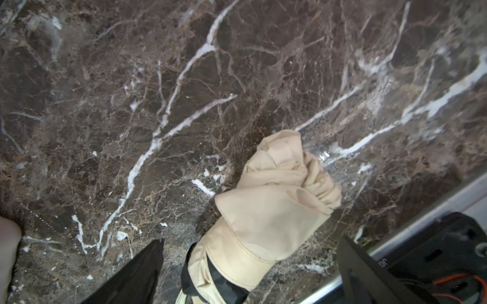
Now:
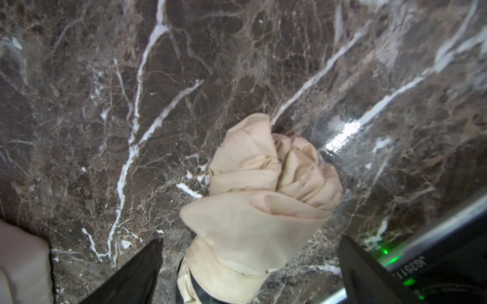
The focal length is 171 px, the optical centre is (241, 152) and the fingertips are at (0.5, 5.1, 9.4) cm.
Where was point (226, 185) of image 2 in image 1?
[262, 180]
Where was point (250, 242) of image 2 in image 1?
[277, 227]
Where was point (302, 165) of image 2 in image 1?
[321, 172]
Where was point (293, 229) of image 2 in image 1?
[310, 220]
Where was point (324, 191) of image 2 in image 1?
[333, 193]
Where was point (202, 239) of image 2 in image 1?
[225, 226]
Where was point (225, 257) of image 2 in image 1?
[250, 240]
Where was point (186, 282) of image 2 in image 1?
[202, 266]
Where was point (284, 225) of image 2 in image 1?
[305, 215]
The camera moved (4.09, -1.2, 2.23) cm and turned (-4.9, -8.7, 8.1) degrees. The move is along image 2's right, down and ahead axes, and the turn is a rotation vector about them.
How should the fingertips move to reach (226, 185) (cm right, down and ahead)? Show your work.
Match in image 1: (262, 180)
Lens distortion: small
Corrected for the turn = (262, 180) rotated by (4.9, 8.7, -8.1) degrees = (291, 161)
Disparity in x = 291 - 226 = 65 px
Pixels from centre = 291 - 241 = 50 px
Depth = (focal length · move right - pixels from centre · move ahead) / disparity = (171 · 4.09 - 50 · 2.23) / 65 = (699.39 - 111.5) / 65 = 587.89 / 65 = 9.0 cm
Right of the camera = (x - centre x) · depth / focal length = (226 - 241) · 9.0 / 171 = -0.8 cm
Down from the camera = (y - centre y) · depth / focal length = (185 - 152) · 9.0 / 171 = 1.7 cm
From the fingertips = (right, down, depth) - fingertips = (-0.8, 1.7, 9.0) - (0.5, 5.1, 9.4) = (-1.3, -3.4, -0.4) cm
Between the fingers? no
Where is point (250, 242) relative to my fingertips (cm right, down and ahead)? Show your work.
Match in image 1: (277, 227)
Lens distortion: small
Corrected for the turn = (277, 227) rotated by (4.9, 8.7, -8.1) degrees = (313, 206)
Disparity in x = 313 - 250 = 63 px
Pixels from centre = 313 - 241 = 72 px
Depth = (focal length · move right - pixels from centre · move ahead) / disparity = (171 · 4.09 - 72 · 2.23) / 63 = (699.39 - 160.56) / 63 = 538.83 / 63 = 8.6 cm
Right of the camera ≈ 0.5 cm
Down from the camera ≈ 4.2 cm
From the fingertips = (right, down, depth) - fingertips = (0.5, 4.2, 8.6) - (0.5, 5.1, 9.4) = (0.0, -0.9, -0.8) cm
Between the fingers? maybe
